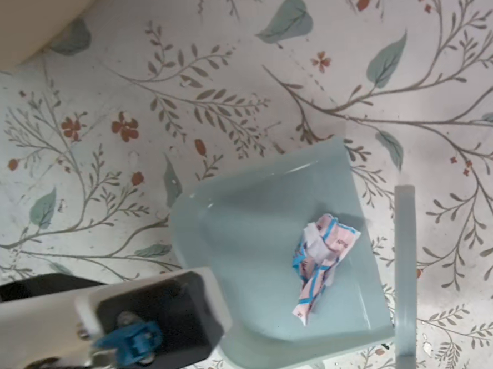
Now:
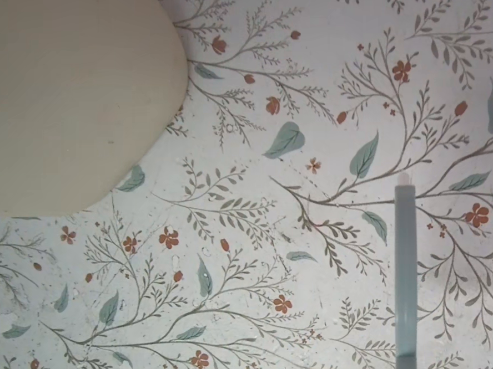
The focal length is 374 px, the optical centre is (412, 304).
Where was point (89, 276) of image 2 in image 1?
[13, 163]
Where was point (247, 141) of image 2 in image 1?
[236, 12]
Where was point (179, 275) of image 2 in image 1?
[138, 177]
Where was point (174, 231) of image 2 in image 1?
[132, 120]
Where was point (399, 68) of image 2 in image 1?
out of view
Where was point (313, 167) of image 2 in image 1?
[321, 63]
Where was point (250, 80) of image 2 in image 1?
out of view
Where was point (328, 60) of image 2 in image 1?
out of view
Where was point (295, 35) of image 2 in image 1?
out of view
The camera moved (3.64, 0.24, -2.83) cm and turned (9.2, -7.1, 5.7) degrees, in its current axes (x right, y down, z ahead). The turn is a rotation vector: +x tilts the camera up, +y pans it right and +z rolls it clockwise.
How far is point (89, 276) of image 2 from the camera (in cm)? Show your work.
Match in image 1: (13, 163)
Lens distortion: small, but non-square pixels can throw off triangulation
Estimated depth ≈ 31.6 cm
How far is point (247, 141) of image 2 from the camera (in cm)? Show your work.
Match in image 1: (236, 12)
Lens distortion: small, but non-square pixels can throw off triangulation
Estimated depth ≈ 28.0 cm
